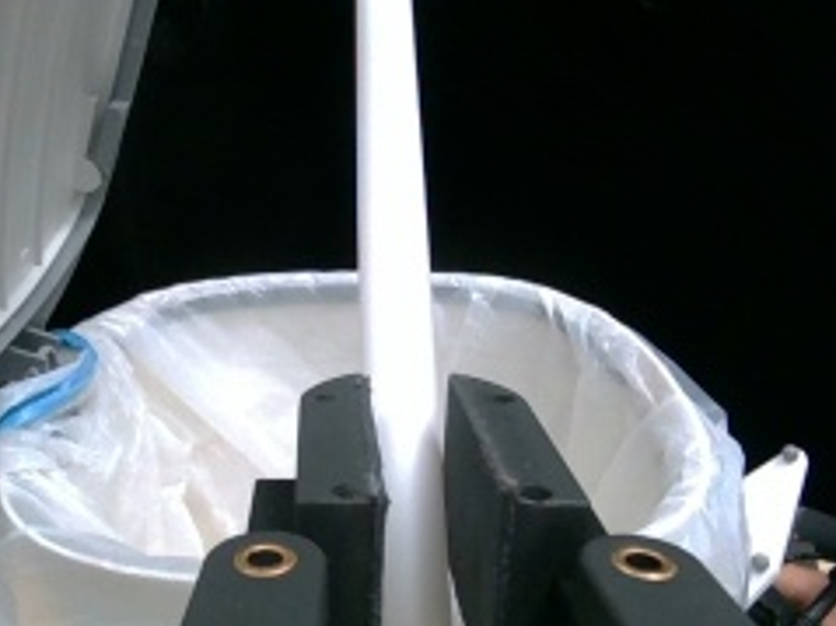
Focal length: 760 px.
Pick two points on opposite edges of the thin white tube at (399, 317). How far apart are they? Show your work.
Actual span ≈ 1.0 cm
Endpoints: (365, 320), (431, 316)
Apparent span = sqrt((431 - 365)^2 + (320 - 316)^2) = 66 px
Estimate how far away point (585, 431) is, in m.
0.282
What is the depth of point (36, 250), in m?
0.258
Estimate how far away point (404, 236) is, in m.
0.125
